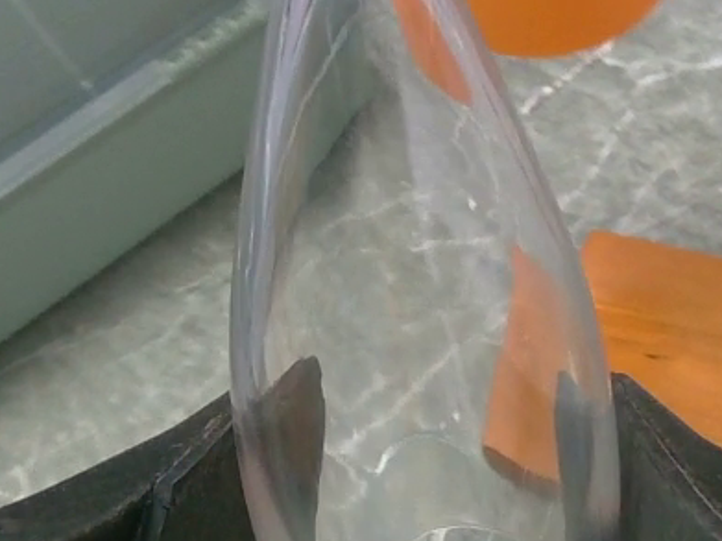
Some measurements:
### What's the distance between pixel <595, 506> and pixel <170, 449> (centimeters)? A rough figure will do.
~6 cm

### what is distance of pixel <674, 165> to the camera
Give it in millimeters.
~440 mm

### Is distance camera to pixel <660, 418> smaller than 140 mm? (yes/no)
yes

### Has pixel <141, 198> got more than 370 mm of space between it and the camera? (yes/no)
yes

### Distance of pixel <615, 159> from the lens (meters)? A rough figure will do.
~0.46 m

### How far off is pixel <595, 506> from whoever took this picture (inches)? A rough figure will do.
~4 in

